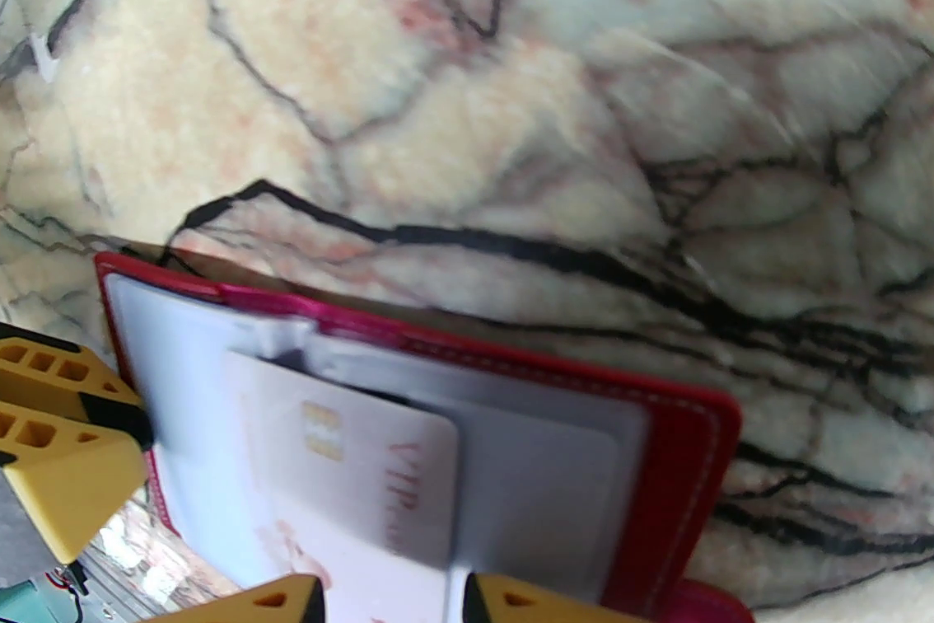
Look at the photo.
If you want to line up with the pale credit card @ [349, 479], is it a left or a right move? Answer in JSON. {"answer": "left"}
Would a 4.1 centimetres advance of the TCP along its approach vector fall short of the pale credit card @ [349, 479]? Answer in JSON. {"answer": false}
